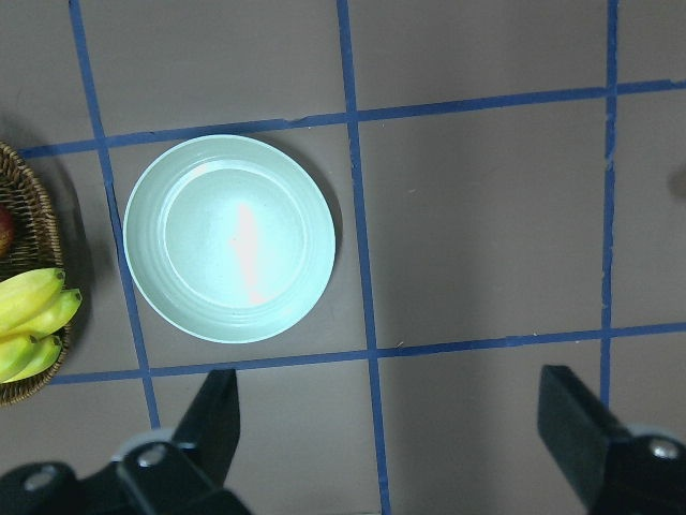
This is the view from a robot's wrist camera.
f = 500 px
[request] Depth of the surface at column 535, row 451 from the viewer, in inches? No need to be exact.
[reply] 21 in.
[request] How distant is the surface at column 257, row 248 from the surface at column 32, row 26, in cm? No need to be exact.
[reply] 28 cm.
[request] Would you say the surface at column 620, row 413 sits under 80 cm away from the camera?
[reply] Yep.
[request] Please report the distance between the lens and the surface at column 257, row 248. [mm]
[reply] 487 mm.
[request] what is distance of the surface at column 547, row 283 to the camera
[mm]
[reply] 499 mm.
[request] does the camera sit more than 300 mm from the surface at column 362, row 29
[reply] Yep.
